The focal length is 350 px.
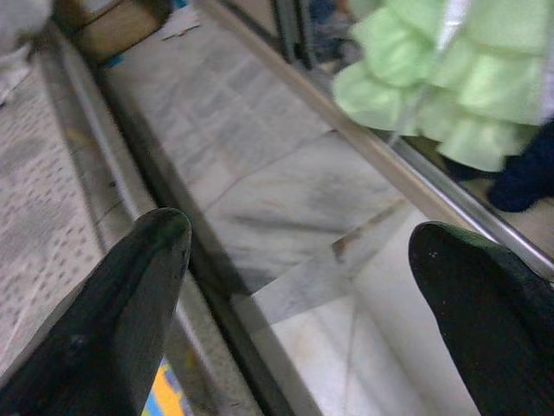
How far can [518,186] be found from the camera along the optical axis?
496mm

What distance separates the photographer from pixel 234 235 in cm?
87.4

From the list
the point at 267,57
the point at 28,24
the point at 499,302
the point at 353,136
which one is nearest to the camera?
the point at 499,302

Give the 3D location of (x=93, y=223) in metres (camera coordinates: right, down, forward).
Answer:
(-0.233, 0.020, 0.446)

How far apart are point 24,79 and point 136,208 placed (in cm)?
37.5

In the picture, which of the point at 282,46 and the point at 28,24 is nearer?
the point at 28,24

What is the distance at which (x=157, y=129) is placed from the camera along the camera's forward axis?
1.100m

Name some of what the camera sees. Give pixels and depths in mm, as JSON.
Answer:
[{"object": "metal sliding-door track", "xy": [432, 186], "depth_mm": 741}, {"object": "pale green ruffled garment", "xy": [423, 78], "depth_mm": 546}, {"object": "grey textured mat", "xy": [43, 198], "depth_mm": 487}]

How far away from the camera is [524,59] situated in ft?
1.329

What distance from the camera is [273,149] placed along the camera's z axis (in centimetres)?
96.3

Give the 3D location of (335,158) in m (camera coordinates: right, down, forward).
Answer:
(0.143, -0.125, 0.911)

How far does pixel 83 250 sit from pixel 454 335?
1.455 ft

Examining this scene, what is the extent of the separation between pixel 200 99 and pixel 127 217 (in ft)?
2.400

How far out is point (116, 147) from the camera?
63.9 centimetres

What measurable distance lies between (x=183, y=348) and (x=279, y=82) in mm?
883

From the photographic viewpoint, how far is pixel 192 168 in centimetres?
99.5

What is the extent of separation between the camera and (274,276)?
2.649 feet

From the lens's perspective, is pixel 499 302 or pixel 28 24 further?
pixel 28 24
